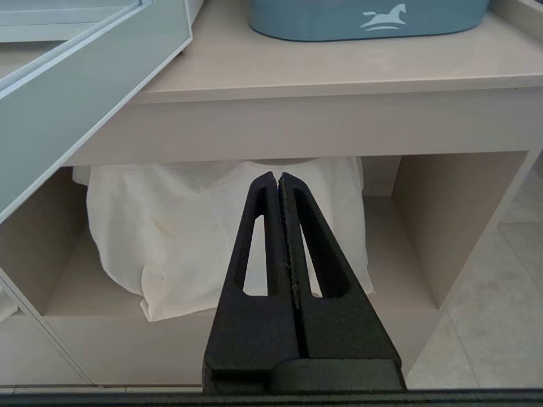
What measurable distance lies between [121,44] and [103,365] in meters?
0.85

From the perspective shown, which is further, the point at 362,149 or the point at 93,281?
the point at 93,281

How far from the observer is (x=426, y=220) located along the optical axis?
80.0 centimetres

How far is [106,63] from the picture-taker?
301mm

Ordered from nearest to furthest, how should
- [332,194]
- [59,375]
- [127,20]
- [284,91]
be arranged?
[127,20], [284,91], [332,194], [59,375]

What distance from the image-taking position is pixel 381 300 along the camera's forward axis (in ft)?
2.54

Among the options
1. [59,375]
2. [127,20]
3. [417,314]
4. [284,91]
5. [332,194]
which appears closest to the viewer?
[127,20]

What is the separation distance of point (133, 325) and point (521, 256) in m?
1.30

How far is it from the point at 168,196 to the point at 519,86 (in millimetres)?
517

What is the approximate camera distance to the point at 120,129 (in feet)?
1.42

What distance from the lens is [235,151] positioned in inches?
18.29

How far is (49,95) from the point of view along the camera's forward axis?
0.803ft

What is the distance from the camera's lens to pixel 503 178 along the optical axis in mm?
549

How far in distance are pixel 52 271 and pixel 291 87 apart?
68.6 centimetres

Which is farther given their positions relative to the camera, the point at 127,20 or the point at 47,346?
the point at 47,346

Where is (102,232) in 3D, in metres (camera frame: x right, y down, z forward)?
(-0.319, 0.054, 0.674)

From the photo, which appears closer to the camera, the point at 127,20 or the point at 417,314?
the point at 127,20

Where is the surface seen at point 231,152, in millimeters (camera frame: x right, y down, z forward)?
(-52, -65, 465)

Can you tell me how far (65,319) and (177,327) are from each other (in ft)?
0.77

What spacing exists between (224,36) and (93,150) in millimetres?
238

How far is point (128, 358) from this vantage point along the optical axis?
34.39 inches

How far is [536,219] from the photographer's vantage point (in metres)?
1.46

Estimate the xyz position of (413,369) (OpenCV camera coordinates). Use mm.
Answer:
(398, 470, 1066)
